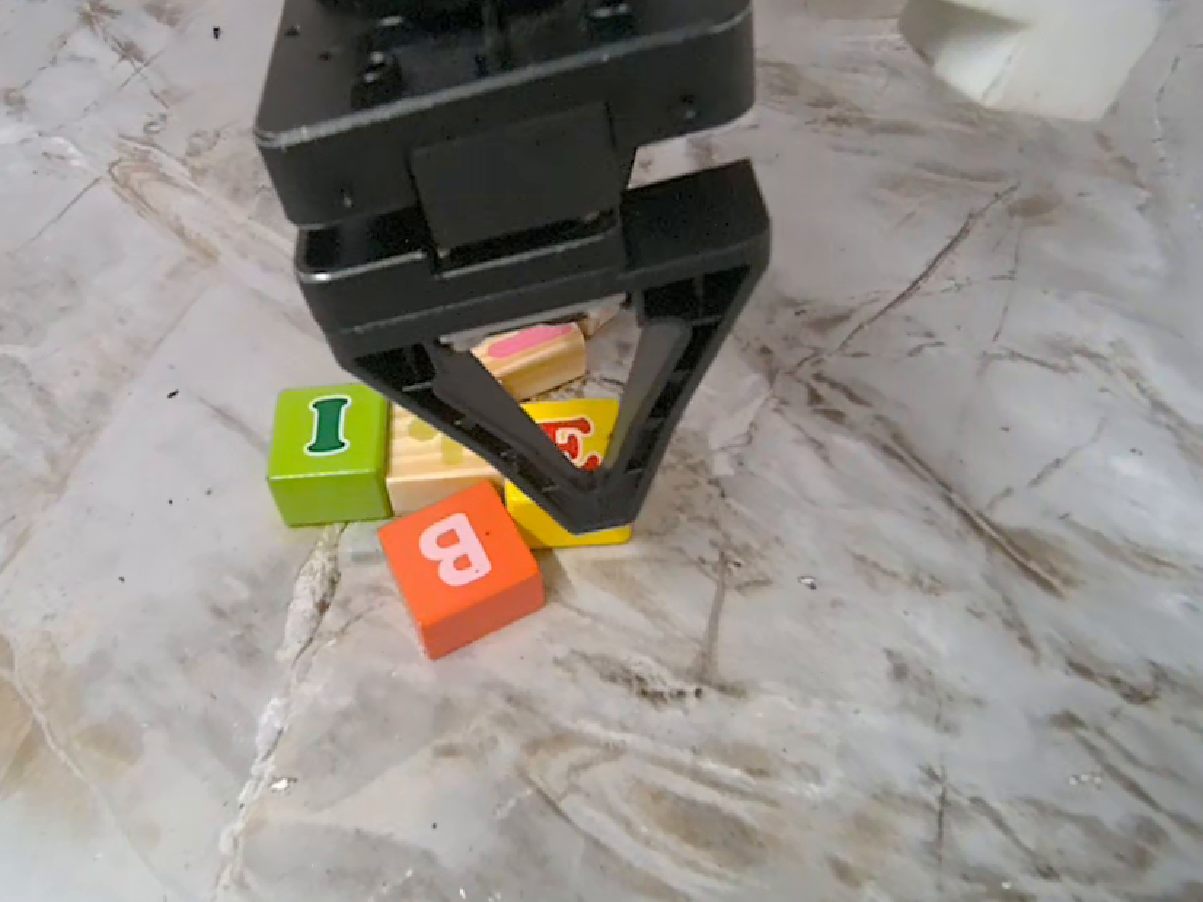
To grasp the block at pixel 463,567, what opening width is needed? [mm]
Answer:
30 mm
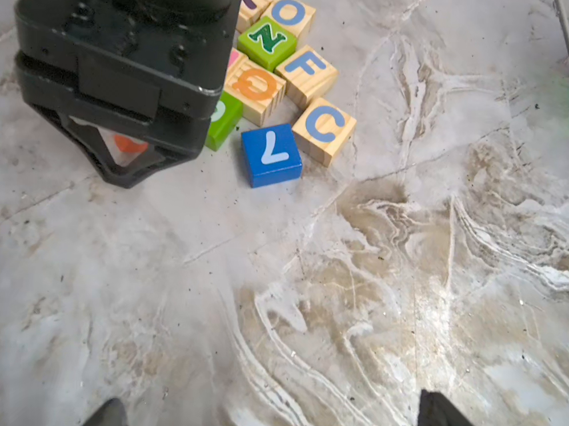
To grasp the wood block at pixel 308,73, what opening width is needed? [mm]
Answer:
33 mm
